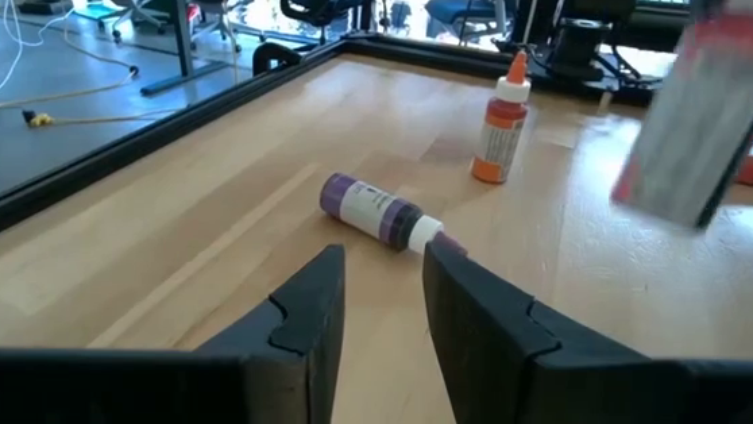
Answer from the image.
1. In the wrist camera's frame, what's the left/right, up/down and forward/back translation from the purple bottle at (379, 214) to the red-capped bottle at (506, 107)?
11.8 centimetres to the right, 8.9 centimetres up, 5.9 centimetres forward
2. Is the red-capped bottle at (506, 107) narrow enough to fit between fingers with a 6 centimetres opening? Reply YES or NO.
YES
